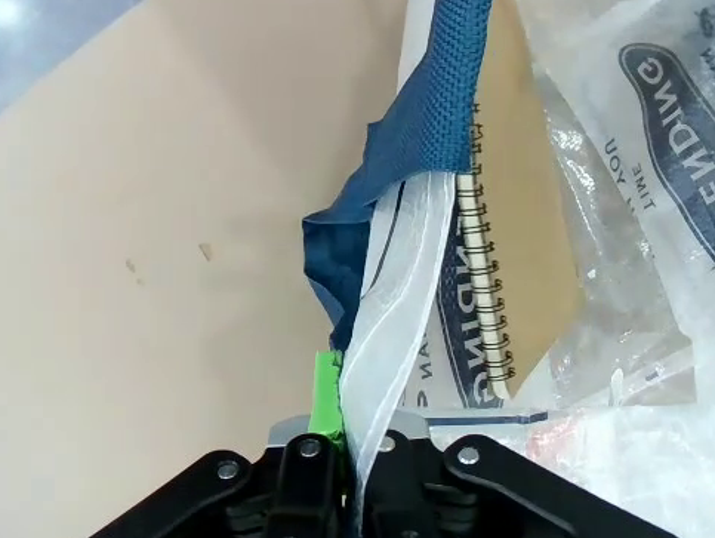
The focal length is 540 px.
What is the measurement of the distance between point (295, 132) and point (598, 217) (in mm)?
209

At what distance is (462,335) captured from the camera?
0.23 metres

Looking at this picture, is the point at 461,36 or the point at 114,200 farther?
the point at 114,200

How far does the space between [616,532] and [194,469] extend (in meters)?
0.08

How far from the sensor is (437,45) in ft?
0.35

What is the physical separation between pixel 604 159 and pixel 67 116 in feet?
1.27

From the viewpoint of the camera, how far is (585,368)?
33.7 centimetres

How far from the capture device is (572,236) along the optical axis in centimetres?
33.3

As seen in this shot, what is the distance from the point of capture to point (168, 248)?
0.36 metres

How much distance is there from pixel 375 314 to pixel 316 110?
0.832 feet

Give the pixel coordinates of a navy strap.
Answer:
(430, 83)

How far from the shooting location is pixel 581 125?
323 mm

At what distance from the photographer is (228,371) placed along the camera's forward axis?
0.36m

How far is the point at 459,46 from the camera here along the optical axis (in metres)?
0.10

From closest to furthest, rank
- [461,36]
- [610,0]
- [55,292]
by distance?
[461,36] → [610,0] → [55,292]

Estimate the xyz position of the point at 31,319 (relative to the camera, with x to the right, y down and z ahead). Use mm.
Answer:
(-257, 42, 369)

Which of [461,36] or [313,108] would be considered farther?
[313,108]

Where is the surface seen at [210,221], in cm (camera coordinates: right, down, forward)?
(-10.0, -3.2, 35.5)
